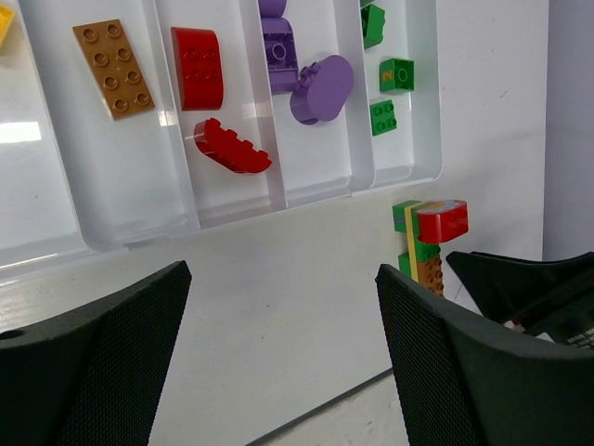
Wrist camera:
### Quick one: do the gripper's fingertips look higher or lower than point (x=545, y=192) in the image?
Lower

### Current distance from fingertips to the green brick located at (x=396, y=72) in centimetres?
Roughly 31.6 cm

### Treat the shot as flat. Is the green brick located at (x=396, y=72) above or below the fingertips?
Above

